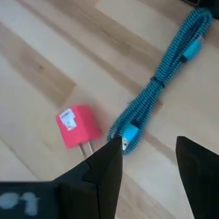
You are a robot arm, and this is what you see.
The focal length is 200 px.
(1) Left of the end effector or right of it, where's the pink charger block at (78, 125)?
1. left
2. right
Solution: 1
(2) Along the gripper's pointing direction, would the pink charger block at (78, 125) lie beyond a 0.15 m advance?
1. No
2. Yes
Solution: 1
